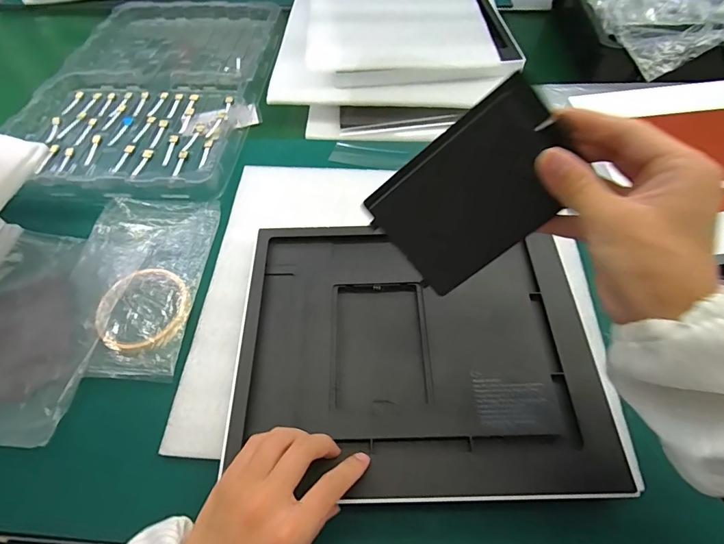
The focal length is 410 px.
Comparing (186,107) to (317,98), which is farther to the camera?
(186,107)

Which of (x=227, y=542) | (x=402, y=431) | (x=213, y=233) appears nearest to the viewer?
(x=227, y=542)

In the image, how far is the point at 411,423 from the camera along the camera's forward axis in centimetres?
31.8

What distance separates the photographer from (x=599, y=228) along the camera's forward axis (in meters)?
0.210

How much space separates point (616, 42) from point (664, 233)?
0.482 meters

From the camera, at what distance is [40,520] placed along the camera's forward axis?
358mm

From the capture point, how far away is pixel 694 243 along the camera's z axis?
7.47 inches

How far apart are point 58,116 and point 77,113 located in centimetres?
2.5

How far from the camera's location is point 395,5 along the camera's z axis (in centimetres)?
60.2

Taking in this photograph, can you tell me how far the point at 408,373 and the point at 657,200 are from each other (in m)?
0.213

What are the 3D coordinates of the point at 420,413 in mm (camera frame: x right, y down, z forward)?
(46, 111, 322)

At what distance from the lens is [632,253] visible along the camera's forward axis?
198 mm

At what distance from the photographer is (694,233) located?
0.627 feet

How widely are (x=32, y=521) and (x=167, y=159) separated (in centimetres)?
40.4

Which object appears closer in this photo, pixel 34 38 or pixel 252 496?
pixel 252 496

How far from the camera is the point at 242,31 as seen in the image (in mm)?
719

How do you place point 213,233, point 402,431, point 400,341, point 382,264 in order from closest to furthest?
point 402,431, point 400,341, point 382,264, point 213,233

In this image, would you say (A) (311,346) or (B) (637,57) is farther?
(B) (637,57)

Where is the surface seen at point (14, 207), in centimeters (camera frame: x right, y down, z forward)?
(-40.5, -7.5, 47.7)

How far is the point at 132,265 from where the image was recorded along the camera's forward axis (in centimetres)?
43.1

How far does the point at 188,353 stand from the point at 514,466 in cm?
29.2

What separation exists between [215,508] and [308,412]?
0.093 m

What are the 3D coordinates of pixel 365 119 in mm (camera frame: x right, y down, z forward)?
(5, -202, 541)
